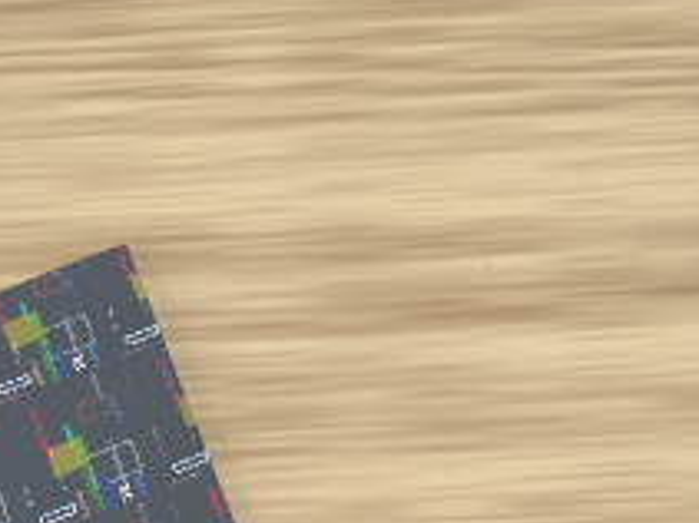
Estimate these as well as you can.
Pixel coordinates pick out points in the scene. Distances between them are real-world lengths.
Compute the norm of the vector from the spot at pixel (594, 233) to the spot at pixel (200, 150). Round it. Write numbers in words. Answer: Sixteen centimetres.
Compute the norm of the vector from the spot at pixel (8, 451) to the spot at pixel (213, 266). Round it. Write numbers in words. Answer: Eleven centimetres.
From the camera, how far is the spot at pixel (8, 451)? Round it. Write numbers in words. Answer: Thirty-five centimetres.
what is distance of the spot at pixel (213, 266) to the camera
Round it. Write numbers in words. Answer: Thirty-nine centimetres.
